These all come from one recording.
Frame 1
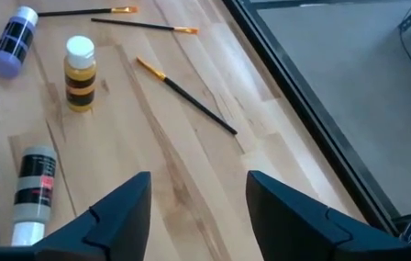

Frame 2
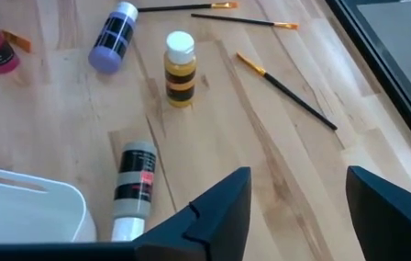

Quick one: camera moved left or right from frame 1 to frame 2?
left
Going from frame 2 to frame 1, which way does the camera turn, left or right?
right
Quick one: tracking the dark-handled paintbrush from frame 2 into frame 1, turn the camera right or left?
left
